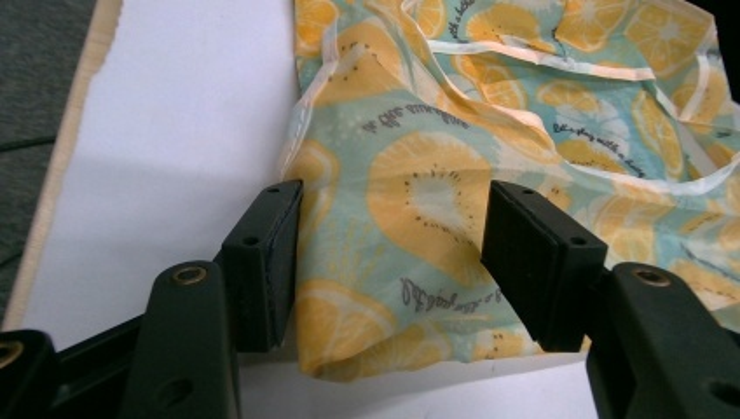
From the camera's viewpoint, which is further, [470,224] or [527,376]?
[527,376]

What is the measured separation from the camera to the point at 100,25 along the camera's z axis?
0.401 ft

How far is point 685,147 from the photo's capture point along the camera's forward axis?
0.220 metres

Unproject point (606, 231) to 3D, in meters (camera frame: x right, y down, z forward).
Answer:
(0.107, 0.010, 0.170)

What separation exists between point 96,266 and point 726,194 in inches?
11.61

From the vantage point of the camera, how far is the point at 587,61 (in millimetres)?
209

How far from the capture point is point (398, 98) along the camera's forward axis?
0.370 ft

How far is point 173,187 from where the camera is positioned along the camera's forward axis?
110mm

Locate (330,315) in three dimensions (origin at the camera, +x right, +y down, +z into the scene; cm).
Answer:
(-0.9, 2.4, 8.7)

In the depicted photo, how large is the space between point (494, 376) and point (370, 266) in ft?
0.268

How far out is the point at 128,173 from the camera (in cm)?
10.6

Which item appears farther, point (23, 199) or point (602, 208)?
point (23, 199)

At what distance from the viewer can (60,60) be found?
0.772m

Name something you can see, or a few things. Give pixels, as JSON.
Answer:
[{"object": "fabric", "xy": [524, 105]}]

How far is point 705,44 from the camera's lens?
220 mm

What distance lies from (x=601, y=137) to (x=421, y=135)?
0.457 ft

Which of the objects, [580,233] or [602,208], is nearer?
[580,233]
